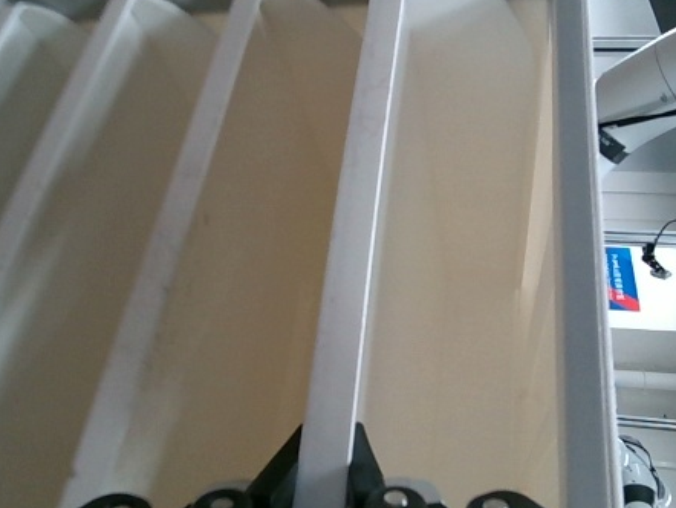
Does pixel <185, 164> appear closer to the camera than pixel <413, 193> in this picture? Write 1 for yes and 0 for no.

1

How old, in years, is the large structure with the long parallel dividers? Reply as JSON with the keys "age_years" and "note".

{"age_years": null, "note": "The structure's age can't be told from the photo."}

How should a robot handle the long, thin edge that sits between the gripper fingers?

It should line the fingers up squarely on both sides of the edge and close gently, so that the edge isn't bent or scratched.

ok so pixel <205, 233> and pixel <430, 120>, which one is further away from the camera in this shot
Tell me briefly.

Pixel <430, 120> is deeper.

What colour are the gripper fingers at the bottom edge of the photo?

The gripper fingers are black.

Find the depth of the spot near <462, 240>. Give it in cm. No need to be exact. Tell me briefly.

About 30 cm.

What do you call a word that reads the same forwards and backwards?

A word that reads the same in both directions is called a palindrome.

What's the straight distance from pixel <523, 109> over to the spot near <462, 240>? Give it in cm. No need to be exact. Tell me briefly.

My estimate is 8 cm.

